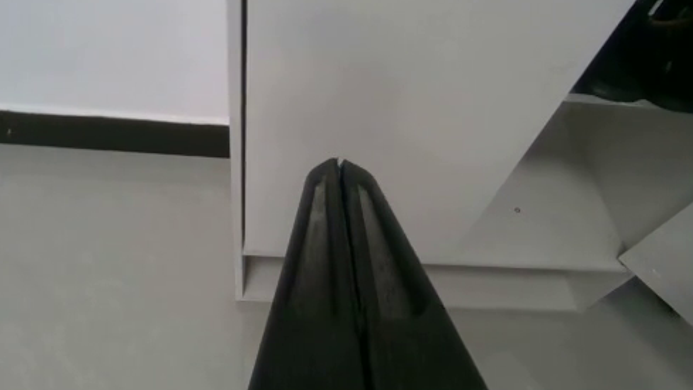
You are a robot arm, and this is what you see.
Depth to the surface at (235, 358), please.
Options: 308.3 centimeters | 164.7 centimeters | 47.0 centimeters | 88.0 centimeters
47.0 centimeters
What distance separates the floor near (19, 288) from the camera?
Options: 6.3 centimeters | 46.0 centimeters | 23.8 centimeters | 12.3 centimeters
46.0 centimeters
what is distance of the surface at (294, 90) to the camera
Options: 27.0 centimeters | 6.6 centimeters | 13.3 centimeters | 3.2 centimeters
27.0 centimeters
